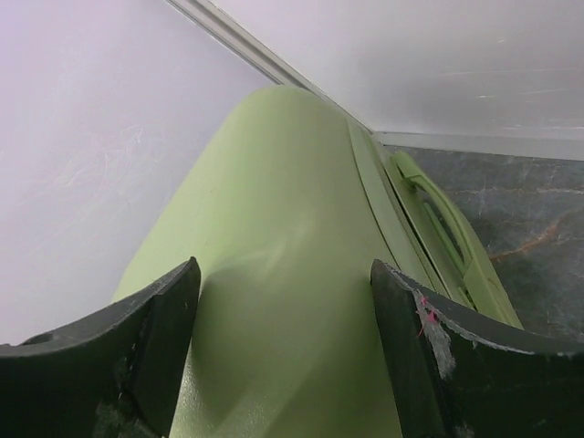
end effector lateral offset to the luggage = Left by 1 cm
